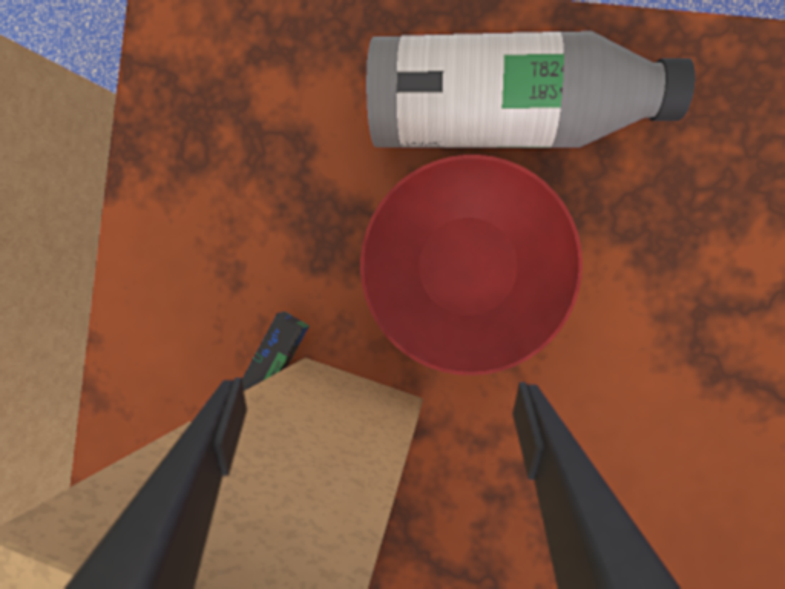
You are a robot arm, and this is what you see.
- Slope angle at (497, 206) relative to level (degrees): 43
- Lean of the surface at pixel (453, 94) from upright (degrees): 71
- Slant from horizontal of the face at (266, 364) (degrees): 0
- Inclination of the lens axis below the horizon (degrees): 82
